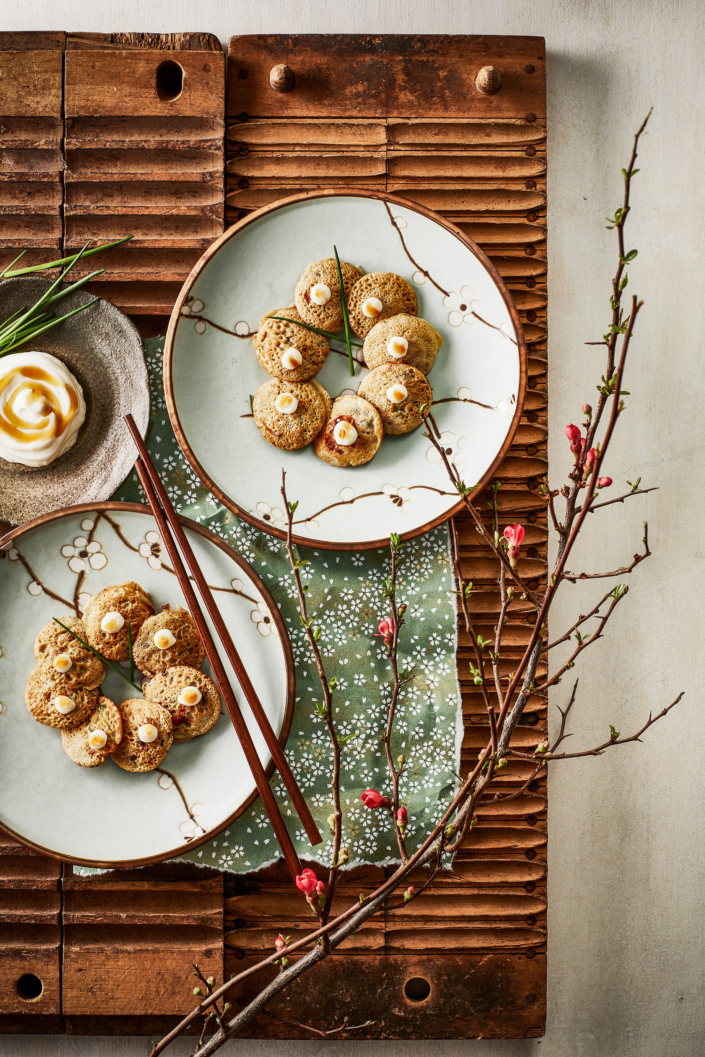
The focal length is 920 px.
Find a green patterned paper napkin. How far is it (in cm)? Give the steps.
Pixel: (345, 660)
Endpoints: (163, 338), (408, 846)
Span in pixels = √((408 - 163)² + (846 - 338)²) = 564 px
True span ≈ 29.1 cm
Depth = focal length × true span / span in pixels = 920 × 29.1 / 564 = 47.5 cm
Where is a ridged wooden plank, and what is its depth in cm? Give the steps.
Pixel: (515, 237)
Endpoints: (404, 44), (456, 1028)
Span in pixels = √((456 - 404)² + (1028 - 44)²) = 985 px
True span ≈ 51.6 cm
Depth = focal length × true span / span in pixels = 920 × 51.6 / 985 = 48.2 cm
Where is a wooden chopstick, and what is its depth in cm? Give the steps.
Pixel: (223, 679)
Endpoints: (140, 438), (296, 875)
Span in pixels = √((296 - 140)² + (875 - 438)²) = 464 px
True span ≈ 22.2 cm
Depth = focal length × true span / span in pixels = 920 × 22.2 / 464 = 44.0 cm
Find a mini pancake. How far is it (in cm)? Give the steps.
Pixel: (126, 609)
Endpoints: (98, 652), (134, 582)
Span in pixels = √((134 - 98)² + (652 - 582)²) = 79 px
True span ≈ 3.9 cm
Depth = focal length × true span / span in pixels = 920 × 3.9 / 79 = 45.4 cm
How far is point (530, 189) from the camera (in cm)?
48.3
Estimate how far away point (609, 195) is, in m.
0.51
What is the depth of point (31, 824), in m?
0.45
